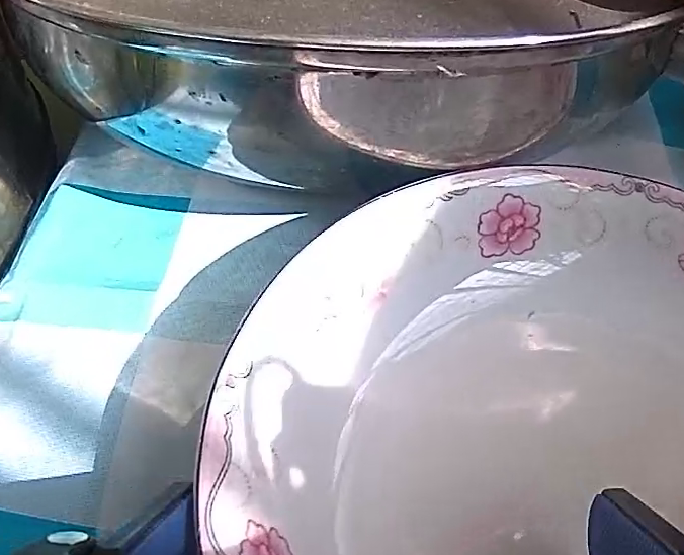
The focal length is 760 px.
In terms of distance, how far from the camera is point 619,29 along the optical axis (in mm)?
163

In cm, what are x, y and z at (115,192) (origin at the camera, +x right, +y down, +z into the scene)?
(-7.4, -2.8, 23.8)

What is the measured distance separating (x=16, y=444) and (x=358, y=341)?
0.09m

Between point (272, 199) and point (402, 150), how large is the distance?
0.192 feet

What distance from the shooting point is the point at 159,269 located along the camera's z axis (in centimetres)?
21.7

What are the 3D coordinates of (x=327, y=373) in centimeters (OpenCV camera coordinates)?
(-0.3, 2.2, 17.3)

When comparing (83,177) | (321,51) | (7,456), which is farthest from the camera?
(83,177)

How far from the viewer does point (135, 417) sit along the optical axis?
7.33 inches

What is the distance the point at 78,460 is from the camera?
0.582ft

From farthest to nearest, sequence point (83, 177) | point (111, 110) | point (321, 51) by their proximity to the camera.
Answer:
point (83, 177)
point (111, 110)
point (321, 51)

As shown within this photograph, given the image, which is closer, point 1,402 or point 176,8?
point 176,8

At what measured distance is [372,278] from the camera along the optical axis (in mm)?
183

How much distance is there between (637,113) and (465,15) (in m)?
0.14

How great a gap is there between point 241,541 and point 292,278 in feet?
0.20

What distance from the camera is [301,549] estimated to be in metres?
0.15

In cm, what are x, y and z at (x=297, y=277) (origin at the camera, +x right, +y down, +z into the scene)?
(-1.0, 0.0, 17.1)

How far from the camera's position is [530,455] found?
0.18 metres

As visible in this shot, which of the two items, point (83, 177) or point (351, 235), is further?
point (83, 177)

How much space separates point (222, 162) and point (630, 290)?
12.0 centimetres

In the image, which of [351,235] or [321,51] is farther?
[351,235]

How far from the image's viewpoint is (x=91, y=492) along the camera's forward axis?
17.2cm

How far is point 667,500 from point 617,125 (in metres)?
0.15

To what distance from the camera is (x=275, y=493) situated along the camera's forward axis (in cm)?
15.2
